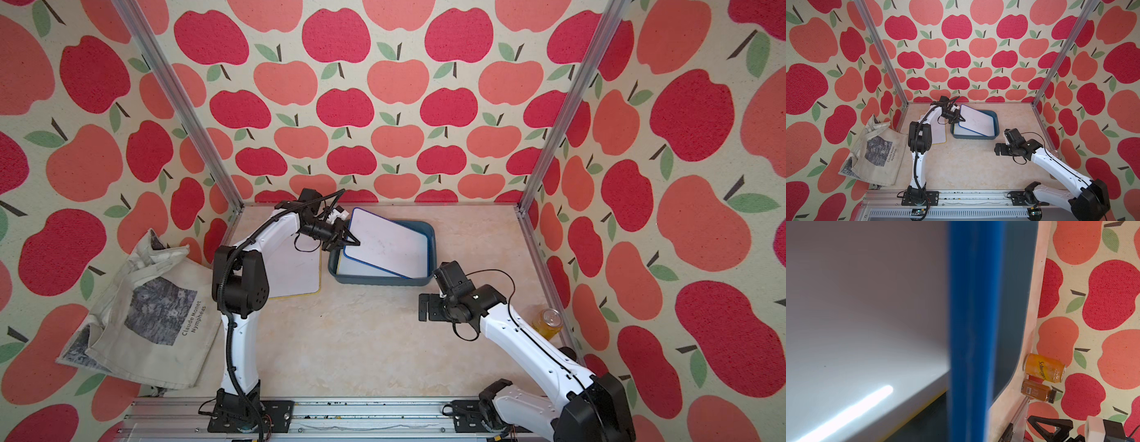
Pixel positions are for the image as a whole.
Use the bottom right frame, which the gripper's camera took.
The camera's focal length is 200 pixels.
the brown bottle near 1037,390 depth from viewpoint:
642 millimetres
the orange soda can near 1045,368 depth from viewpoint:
580 millimetres
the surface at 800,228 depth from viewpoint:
109 millimetres
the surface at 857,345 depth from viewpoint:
145 millimetres
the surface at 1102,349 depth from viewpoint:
618 millimetres
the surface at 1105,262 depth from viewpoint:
566 millimetres
